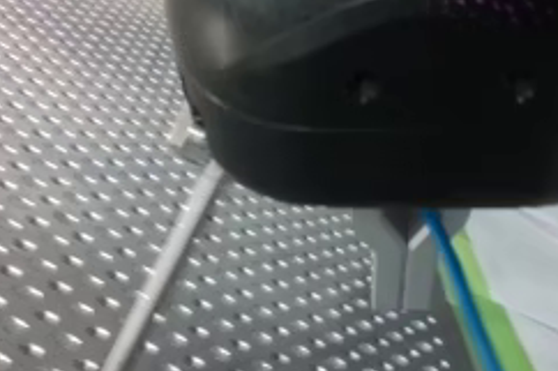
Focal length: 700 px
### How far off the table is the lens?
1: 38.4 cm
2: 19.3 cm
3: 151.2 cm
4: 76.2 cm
2: 19.3 cm

